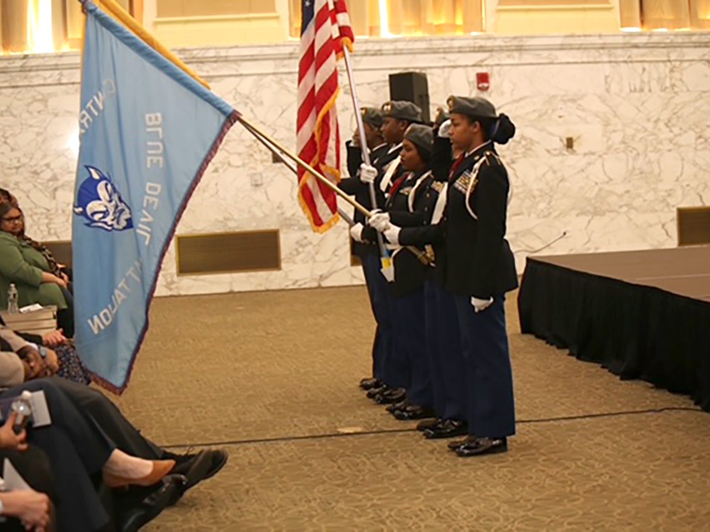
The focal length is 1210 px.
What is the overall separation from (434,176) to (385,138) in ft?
2.96

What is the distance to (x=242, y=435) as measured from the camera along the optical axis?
642 centimetres

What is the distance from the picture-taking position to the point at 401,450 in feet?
19.4

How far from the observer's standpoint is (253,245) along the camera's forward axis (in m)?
13.4

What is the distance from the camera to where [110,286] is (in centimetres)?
504

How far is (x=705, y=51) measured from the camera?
13983 millimetres

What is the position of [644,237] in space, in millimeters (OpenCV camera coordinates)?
(3365, -336, 14101)

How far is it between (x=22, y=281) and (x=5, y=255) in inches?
8.7

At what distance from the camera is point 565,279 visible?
8.92 metres

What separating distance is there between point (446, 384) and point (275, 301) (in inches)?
252

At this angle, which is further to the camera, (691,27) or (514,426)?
(691,27)

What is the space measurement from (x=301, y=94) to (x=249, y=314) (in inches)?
178

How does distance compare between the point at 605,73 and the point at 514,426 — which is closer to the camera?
the point at 514,426

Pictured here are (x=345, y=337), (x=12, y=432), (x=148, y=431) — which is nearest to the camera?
(x=12, y=432)

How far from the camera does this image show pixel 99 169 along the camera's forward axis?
511 centimetres

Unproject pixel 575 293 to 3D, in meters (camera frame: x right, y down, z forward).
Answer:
(1.58, 0.20, 8.69)

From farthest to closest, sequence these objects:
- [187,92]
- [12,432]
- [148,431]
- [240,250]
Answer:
[240,250] > [148,431] > [187,92] > [12,432]

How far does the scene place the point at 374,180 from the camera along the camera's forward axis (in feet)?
23.3

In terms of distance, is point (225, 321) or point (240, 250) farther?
point (240, 250)

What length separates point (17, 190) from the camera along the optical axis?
13.3 m

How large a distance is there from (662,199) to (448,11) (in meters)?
3.31

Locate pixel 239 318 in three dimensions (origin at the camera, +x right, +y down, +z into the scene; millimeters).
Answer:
(-1067, 487, 11242)

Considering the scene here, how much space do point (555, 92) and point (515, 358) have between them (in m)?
5.96
